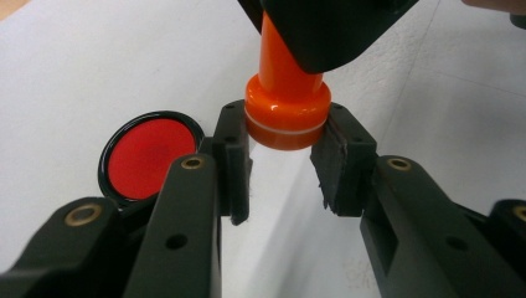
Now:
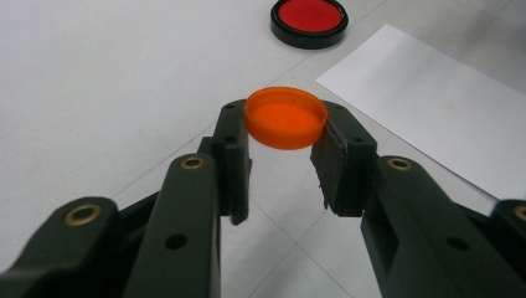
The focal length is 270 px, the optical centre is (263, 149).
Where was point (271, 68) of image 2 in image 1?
hidden
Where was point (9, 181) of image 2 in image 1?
out of view
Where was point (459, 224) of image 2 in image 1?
on the gripper
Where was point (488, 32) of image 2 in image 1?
[405, 98]
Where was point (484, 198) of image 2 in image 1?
out of view
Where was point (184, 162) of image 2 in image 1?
on the gripper
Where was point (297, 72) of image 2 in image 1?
hidden
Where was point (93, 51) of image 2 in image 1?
out of view
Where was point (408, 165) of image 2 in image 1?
on the gripper
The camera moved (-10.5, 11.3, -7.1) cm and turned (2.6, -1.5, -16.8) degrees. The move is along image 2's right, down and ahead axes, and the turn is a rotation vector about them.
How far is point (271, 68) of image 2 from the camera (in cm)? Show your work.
In image 1: hidden, so can't triangulate
Depth ~ 21.7 cm
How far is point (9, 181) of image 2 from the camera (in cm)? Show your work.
In image 1: out of view, so can't triangulate
Depth ~ 15.7 cm
